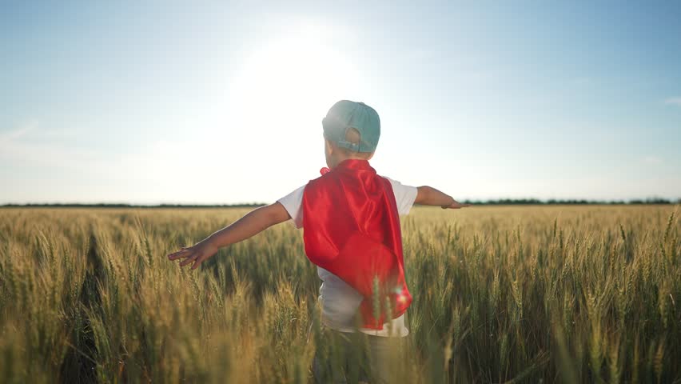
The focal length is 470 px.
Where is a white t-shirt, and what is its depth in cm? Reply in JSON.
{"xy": [335, 286], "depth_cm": 132.2}
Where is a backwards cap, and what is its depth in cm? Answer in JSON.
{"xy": [355, 121], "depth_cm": 134.7}
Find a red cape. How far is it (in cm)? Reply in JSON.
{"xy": [357, 238], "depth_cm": 126.2}
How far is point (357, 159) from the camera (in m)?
1.36
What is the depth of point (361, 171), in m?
1.34
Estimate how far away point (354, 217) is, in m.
1.28
